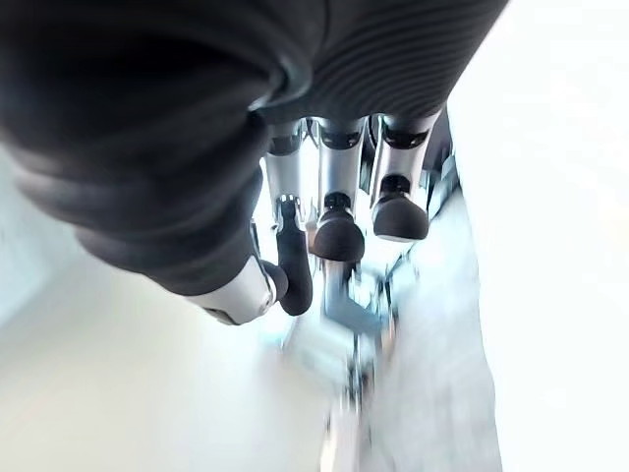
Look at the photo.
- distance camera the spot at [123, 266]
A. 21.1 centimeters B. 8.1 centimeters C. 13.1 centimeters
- B
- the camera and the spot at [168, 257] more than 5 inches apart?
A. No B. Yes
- A
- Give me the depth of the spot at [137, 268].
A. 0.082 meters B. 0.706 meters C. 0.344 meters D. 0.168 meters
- A
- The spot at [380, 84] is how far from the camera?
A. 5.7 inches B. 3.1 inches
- B
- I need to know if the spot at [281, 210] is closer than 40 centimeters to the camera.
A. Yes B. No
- A
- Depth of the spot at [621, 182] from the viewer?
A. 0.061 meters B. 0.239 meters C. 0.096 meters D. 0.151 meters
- B
